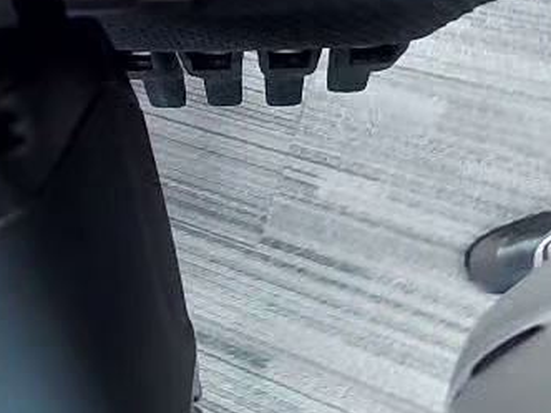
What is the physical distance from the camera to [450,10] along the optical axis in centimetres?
6.8

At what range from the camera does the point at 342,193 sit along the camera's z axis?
0.58m

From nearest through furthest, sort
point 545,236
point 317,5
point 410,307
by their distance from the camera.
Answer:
point 317,5
point 545,236
point 410,307

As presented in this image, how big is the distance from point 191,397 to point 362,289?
0.51 metres

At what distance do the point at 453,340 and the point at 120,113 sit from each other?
0.56 metres

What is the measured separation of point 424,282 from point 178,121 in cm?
34.2

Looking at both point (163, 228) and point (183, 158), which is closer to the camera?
point (163, 228)

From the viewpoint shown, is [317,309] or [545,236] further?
[317,309]

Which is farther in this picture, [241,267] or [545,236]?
[241,267]

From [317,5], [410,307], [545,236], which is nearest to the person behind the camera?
[317,5]

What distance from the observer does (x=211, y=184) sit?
1.992 ft

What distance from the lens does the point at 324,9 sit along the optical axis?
2.45 inches

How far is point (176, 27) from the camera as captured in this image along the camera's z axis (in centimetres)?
6.5

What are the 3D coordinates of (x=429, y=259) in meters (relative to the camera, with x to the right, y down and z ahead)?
(0.163, 0.056, 0.559)

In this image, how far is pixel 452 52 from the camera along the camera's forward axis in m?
0.56

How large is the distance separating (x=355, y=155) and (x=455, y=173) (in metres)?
0.11

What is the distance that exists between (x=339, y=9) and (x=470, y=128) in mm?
533

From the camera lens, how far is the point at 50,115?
48 millimetres

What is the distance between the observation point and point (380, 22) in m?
0.07

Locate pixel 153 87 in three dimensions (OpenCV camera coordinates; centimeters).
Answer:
(-2.9, -2.8, 11.5)

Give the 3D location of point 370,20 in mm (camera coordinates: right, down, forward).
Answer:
(13, -25, 68)

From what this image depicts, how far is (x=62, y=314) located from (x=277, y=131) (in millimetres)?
552

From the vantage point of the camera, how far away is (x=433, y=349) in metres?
0.56
